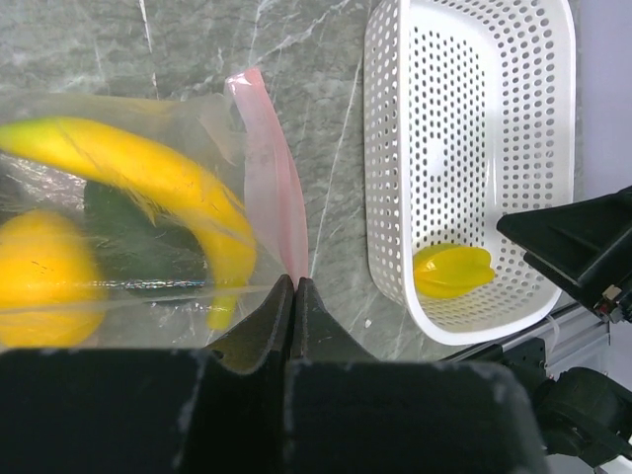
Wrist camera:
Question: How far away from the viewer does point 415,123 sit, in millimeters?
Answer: 414 millimeters.

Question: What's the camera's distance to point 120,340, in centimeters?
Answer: 29.3 centimeters.

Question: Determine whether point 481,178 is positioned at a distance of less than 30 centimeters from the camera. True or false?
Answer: False.

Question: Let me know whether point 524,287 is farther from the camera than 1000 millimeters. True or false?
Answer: False.

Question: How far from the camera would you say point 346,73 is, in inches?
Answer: 14.5 inches.

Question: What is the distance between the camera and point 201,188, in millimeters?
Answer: 284 millimeters.

